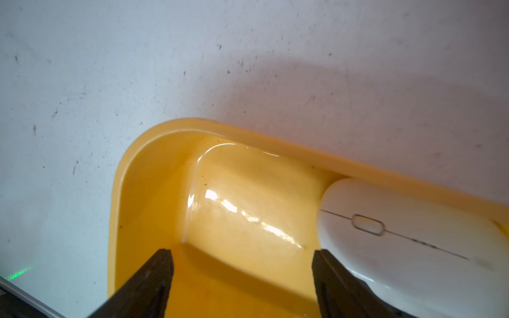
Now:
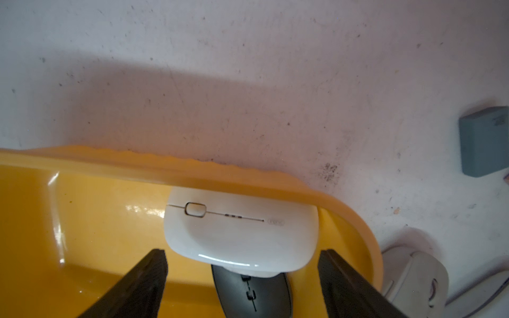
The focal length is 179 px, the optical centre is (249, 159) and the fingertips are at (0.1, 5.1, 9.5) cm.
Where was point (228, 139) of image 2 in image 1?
[392, 150]
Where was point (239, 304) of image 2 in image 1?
out of view
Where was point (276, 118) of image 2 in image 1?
[462, 136]
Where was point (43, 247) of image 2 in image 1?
[173, 221]
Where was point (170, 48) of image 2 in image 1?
[354, 44]
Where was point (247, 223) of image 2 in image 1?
[443, 257]
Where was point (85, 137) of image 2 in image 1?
[237, 125]
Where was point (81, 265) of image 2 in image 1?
[196, 246]
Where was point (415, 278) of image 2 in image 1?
out of view
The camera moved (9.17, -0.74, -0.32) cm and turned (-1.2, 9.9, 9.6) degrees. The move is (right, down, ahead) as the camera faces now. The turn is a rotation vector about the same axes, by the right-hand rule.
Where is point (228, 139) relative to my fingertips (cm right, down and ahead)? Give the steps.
Match in image 1: (392, 150)
Lens distortion: small
With the camera's turn undone = (392, 150) rotated by (1.2, -9.9, -9.6) degrees = (344, 129)
Parallax in x = 344 − 228 = 116 px
Pixels from centre = 344 − 249 = 95 px
Depth = (focal length × move right − pixels from centre × move ahead) / parallax = (179 × 9.17 − 95 × (-0.32)) / 116 = (1641.43 − (-30.4)) / 116 = 1671.83 / 116 = 14.4 cm
Right of the camera = (x − centre x) × depth / focal length = (228 − 249) × 14.4 / 179 = -1.7 cm
Down from the camera = (y − centre y) × depth / focal length = (139 − 159) × 14.4 / 179 = -1.6 cm
From the fingertips = (right, down, depth) − fingertips = (-1.7, -1.6, 14.4) − (0.1, 5.1, 9.5) = (-1.8, -6.7, 4.9) cm
Between the fingers? no
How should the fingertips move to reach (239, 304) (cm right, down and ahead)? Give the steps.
Match in image 1: out of view, so can't triangulate
Depth by eye ≈ 13.4 cm
Right of the camera ≈ -0.7 cm
Down from the camera ≈ 10.2 cm
From the fingertips = (right, down, depth) − fingertips = (-0.7, 10.2, 13.4) − (0.1, 5.1, 9.5) = (-0.8, 5.1, 3.9) cm
Between the fingers? no
